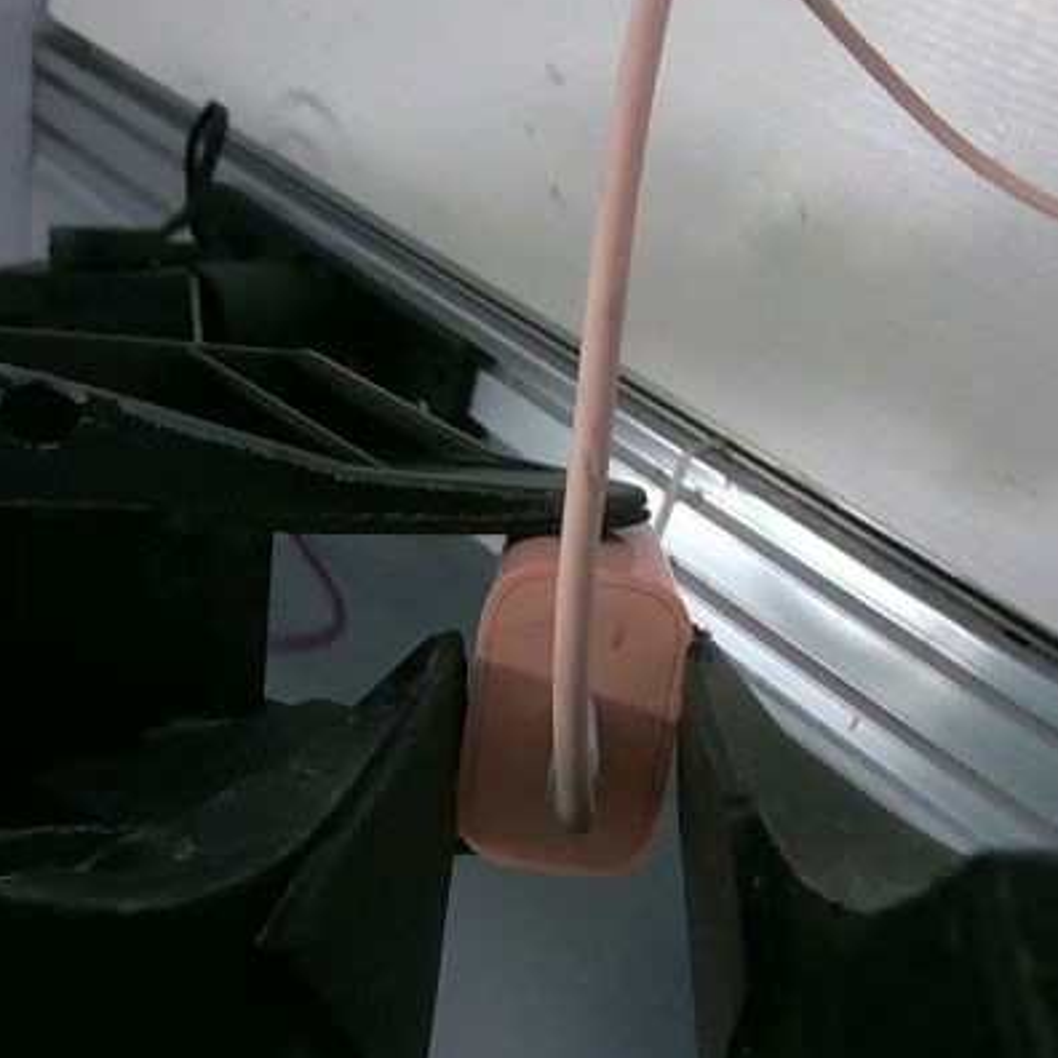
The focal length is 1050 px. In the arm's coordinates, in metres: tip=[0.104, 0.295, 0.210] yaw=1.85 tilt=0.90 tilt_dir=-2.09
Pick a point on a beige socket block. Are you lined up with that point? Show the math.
Beige socket block: at (645, 629)
Spot straight below the gripper: (571, 659)
Gap right in the image: about 0.015 m
Gap up in the image: about 0.008 m
Image right, in the arm's axes = (cos(yaw), sin(yaw)) = (cos(1.85), sin(1.85)) = (-0.276, 0.961)
Image up, in the arm's axes = (-sin(yaw), cos(yaw)) = (-0.961, -0.276)
Move = gap right * image right + gap up * image up = 0.015 * (-0.276, 0.961) + 0.008 * (-0.961, -0.276) = (-0.012, 0.012) m
Target = tip + move = (0.104, 0.295) + (-0.012, 0.012) = (0.092, 0.307) m
Distance to move = sqrt((-0.012)^2 + 0.012^2) = 0.017 m
Lined up (within 0.02 m)? 0.017 < 0.02, so yes
